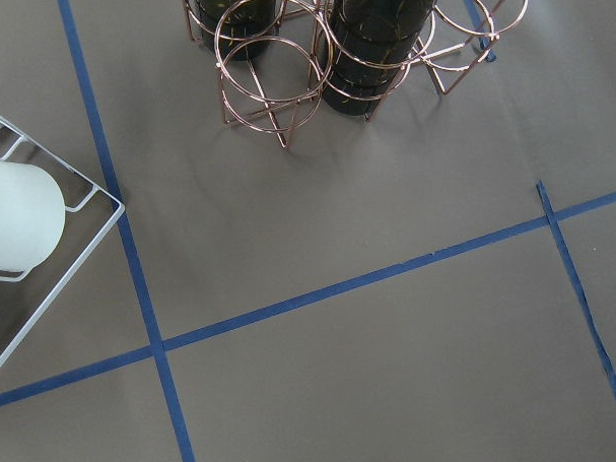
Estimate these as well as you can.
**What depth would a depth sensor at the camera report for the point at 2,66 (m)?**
0.430

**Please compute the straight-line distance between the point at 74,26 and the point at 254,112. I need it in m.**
0.186

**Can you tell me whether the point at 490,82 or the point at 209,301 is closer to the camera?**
point at 209,301

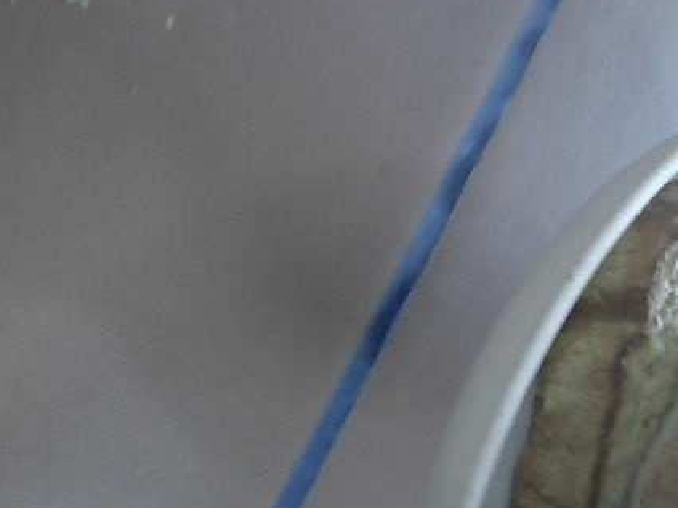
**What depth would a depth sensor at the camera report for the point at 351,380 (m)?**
0.244

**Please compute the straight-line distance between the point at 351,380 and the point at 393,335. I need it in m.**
0.020

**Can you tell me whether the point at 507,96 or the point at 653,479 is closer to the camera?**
point at 653,479

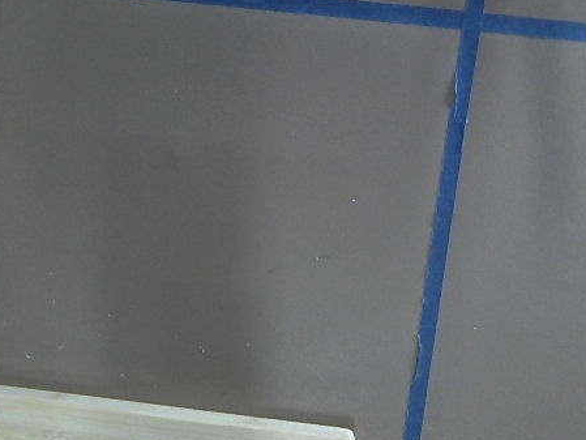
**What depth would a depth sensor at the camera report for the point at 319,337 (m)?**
0.353

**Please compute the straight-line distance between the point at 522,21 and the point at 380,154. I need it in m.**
0.104

